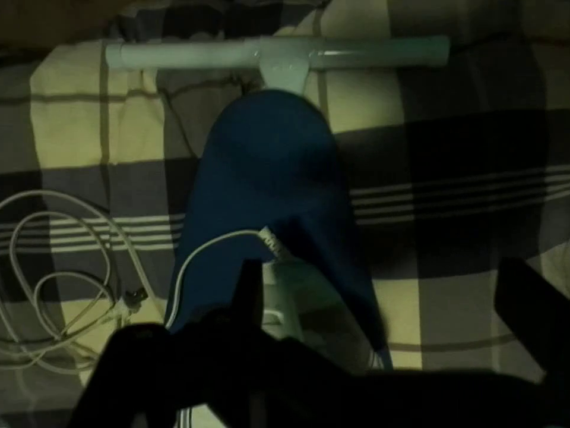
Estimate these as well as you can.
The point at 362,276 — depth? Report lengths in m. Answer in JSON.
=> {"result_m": 0.443}
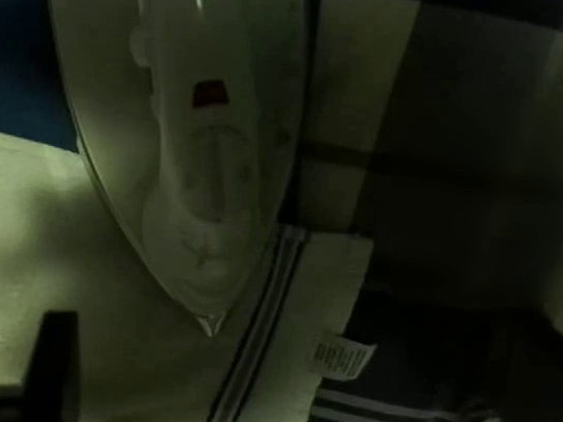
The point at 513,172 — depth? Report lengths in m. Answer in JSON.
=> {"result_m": 0.426}
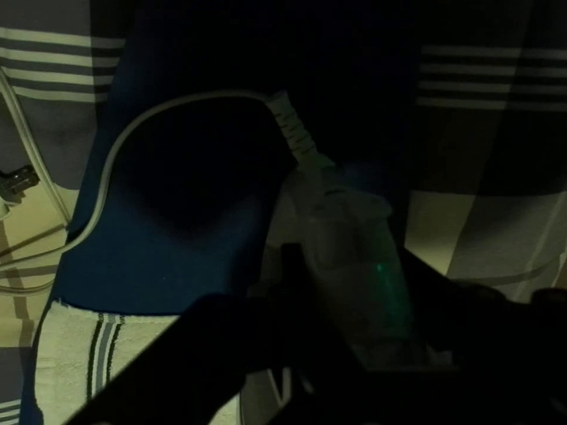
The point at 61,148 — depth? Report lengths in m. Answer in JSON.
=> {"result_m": 0.266}
